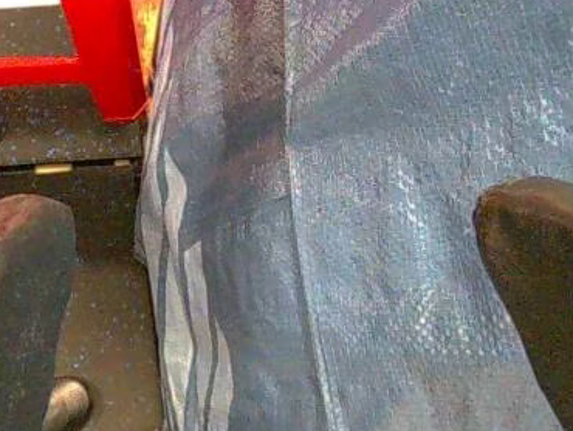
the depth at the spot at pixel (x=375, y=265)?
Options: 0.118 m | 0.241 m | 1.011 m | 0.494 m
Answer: 0.241 m
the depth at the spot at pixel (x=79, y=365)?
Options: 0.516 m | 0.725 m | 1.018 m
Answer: 0.725 m
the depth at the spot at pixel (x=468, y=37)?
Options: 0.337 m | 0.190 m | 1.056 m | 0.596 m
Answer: 0.190 m
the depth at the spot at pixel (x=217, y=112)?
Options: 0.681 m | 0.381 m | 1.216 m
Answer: 0.381 m
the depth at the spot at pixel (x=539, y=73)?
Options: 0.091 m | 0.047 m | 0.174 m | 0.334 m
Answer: 0.174 m
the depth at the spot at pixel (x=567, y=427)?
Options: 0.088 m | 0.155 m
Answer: 0.088 m
